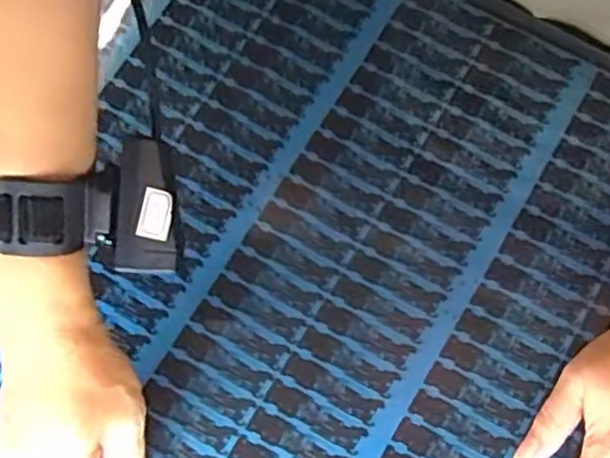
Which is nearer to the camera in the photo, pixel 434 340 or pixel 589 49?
pixel 434 340

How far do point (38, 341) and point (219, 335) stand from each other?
4.39 inches

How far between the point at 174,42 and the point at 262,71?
70mm

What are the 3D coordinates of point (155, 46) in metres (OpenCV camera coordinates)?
(-0.103, -0.128, 0.535)

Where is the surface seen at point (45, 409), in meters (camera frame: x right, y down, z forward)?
(-0.128, 0.091, 0.376)

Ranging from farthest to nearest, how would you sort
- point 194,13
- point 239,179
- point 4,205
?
point 194,13, point 239,179, point 4,205

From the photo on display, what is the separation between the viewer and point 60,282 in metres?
0.369

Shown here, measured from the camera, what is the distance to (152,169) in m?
0.377

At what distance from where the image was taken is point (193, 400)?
442 millimetres

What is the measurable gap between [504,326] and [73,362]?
0.245 metres

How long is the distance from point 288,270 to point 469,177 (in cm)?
13.4

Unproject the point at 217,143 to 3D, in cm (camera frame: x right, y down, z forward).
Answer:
(-5.7, -5.7, 49.9)

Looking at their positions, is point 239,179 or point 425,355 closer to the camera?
point 425,355

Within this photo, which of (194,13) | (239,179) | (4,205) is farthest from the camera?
(194,13)

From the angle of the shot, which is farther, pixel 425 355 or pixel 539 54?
pixel 539 54

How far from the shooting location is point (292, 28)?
524mm

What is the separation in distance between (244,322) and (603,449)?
226 mm

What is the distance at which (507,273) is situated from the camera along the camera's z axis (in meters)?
0.442

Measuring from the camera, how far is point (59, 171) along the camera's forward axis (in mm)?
360

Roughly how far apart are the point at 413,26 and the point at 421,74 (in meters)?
0.038

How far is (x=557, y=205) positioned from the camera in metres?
0.455

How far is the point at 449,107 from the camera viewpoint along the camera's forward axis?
0.487m

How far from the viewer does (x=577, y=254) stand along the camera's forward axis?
0.442 metres
